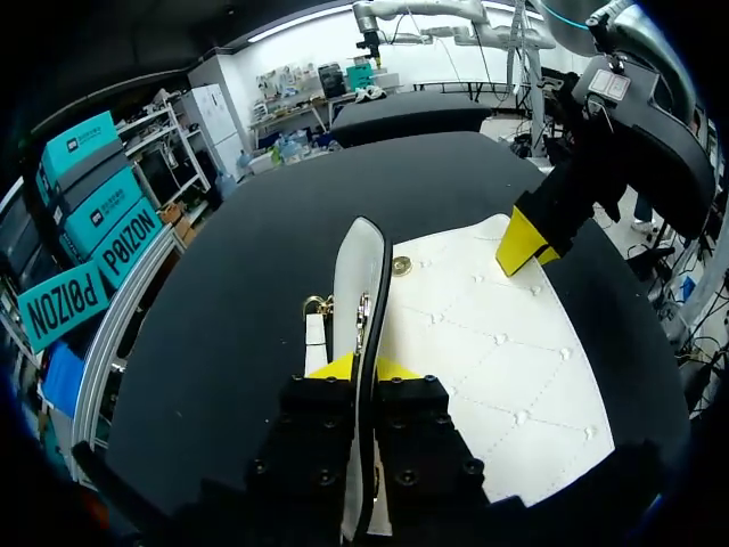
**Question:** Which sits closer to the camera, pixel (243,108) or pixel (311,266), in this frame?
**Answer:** pixel (311,266)

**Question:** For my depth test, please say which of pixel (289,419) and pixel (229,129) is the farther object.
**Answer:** pixel (229,129)

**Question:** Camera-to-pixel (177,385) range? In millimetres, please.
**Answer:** 188 mm

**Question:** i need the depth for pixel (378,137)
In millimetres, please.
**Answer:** 894 mm

